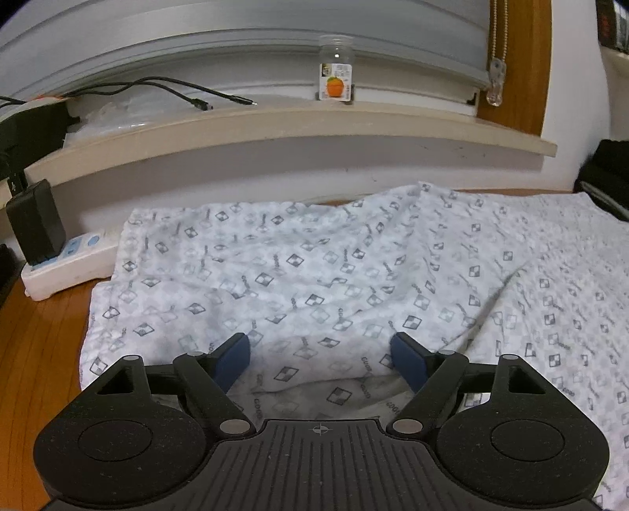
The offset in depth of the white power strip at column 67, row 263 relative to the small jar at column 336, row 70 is -8.9 cm.
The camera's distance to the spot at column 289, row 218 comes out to 26.6 cm.
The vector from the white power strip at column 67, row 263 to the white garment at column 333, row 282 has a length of 22.2 cm.
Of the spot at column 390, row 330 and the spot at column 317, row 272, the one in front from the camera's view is the spot at column 390, row 330.
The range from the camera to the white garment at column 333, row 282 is 19.8 cm.
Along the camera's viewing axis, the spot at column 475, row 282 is 19.1 cm out.
